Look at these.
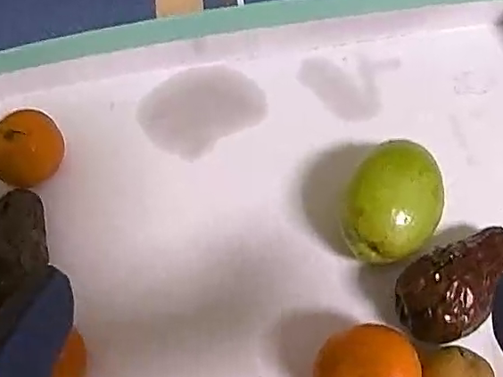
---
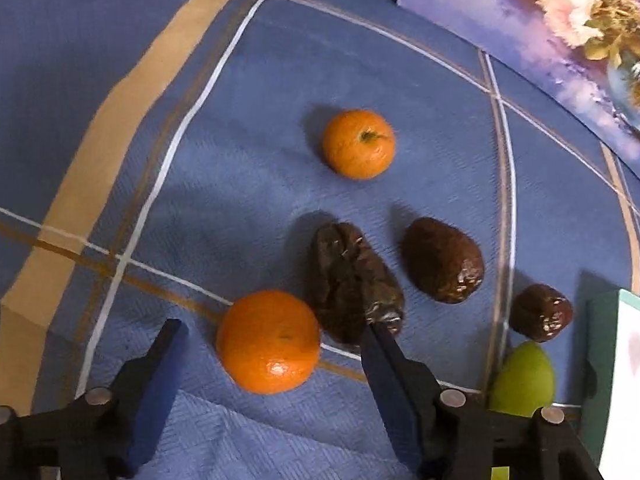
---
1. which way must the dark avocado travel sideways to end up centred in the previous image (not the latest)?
right
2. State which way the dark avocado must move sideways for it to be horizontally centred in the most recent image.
left
